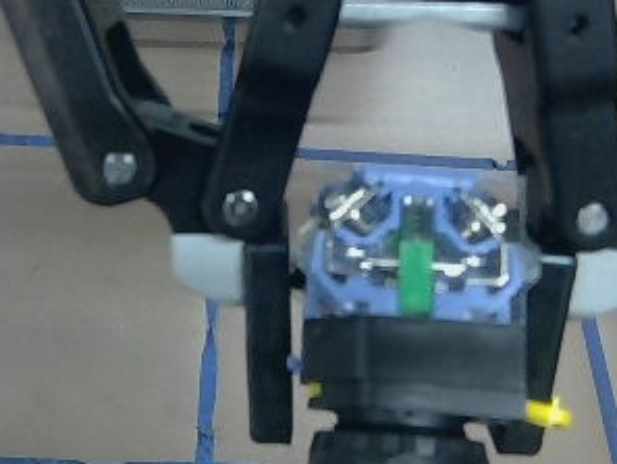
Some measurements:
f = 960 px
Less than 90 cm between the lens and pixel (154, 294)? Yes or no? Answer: Yes
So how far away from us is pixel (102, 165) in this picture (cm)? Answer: Around 15.1 cm
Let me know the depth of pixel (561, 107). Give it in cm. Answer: Around 14.4 cm
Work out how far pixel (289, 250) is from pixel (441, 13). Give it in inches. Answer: Around 1.7 in
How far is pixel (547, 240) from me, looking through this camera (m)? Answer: Around 0.156 m
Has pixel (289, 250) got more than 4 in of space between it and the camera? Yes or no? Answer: Yes
